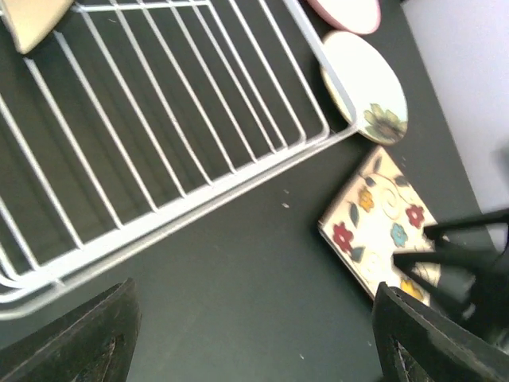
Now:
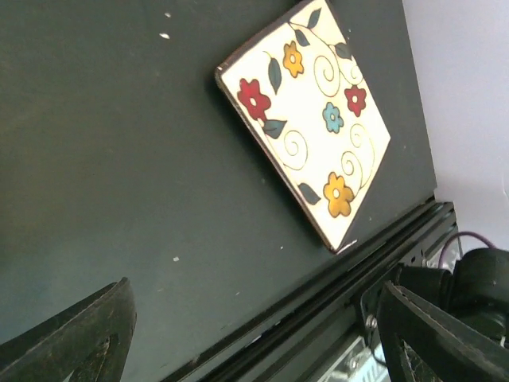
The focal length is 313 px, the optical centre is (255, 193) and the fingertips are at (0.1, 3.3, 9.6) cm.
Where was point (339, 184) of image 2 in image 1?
[409, 287]
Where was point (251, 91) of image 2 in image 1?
[340, 231]
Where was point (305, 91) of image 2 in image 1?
[376, 220]
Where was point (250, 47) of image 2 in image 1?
[337, 201]
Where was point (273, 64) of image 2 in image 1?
[352, 207]
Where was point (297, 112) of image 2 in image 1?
[373, 237]
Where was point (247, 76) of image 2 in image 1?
[337, 221]
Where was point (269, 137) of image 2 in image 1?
[355, 262]
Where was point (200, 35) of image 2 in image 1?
[305, 198]
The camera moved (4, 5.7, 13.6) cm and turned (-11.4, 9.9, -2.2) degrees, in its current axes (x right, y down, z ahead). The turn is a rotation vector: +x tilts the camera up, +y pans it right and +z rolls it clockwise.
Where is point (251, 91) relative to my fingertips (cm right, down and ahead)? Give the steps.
Same point in image 1: (340, 231)
Lens distortion: small
Without the rotation = (340, 231) rotated by (11.4, -9.9, 2.2) degrees = (283, 170)
Shift in y = 170 - 91 = 79 px
Pixels from centre = 170 - 193 = -23 px
Depth = (focal length * move down - pixels from centre * move ahead) / shift = (313 * 5.7 - (-23) * 13.6) / 79 = (1784.1 - (-312.8)) / 79 = 2096.9 / 79 = 26.5 cm
Right of the camera = (x - centre x) * depth / focal length = (251 - 255) * 26.5 / 313 = -0.3 cm
Down from the camera = (y - centre y) * depth / focal length = (91 - 193) * 26.5 / 313 = -8.6 cm
From the fingertips = (right, down, depth) - fingertips = (-0.3, -8.6, 26.5) - (0.1, 3.3, 9.6) = (-0.4, -11.9, 16.9) cm
Between the fingers? no
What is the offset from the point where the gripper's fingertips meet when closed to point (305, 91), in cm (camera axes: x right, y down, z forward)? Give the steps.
Same point in image 1: (376, 220)
Lens distortion: small
Without the rotation = (376, 220) rotated by (11.4, -9.9, 2.2) degrees = (317, 161)
Shift in y = 161 - 91 = 70 px
Pixels from centre = 161 - 193 = -32 px
Depth = (focal length * move down - pixels from centre * move ahead) / shift = (313 * 5.7 - (-32) * 13.6) / 70 = (1784.1 - (-435.2)) / 70 = 2219.3 / 70 = 31.7 cm
Right of the camera = (x - centre x) * depth / focal length = (305 - 255) * 31.7 / 313 = 5.1 cm
Down from the camera = (y - centre y) * depth / focal length = (91 - 193) * 31.7 / 313 = -10.3 cm
From the fingertips = (right, down, depth) - fingertips = (5.1, -10.3, 31.7) - (0.1, 3.3, 9.6) = (5.0, -13.6, 22.1) cm
Between the fingers? no
